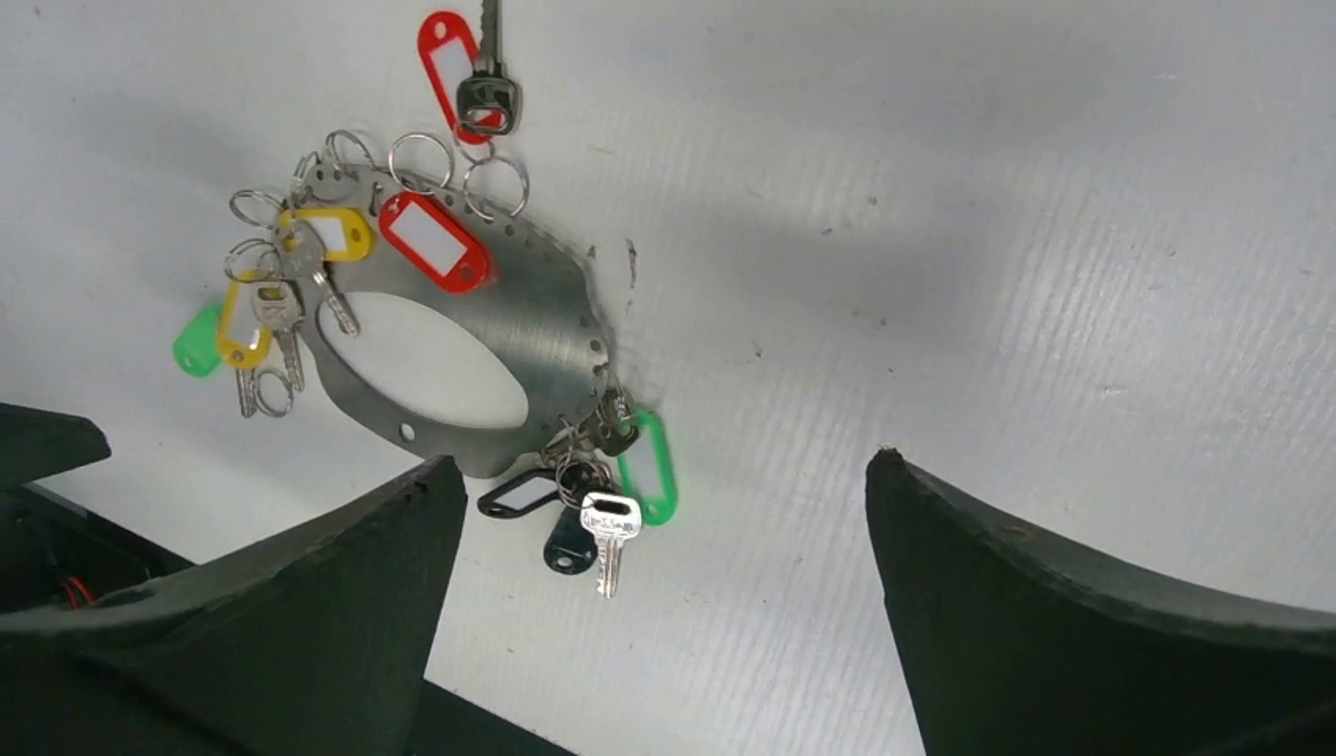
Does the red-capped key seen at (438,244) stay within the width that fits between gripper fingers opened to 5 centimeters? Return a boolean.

true

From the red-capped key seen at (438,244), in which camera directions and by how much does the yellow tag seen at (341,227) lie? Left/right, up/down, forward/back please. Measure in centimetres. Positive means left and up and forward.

[4.8, 1.2, 2.2]

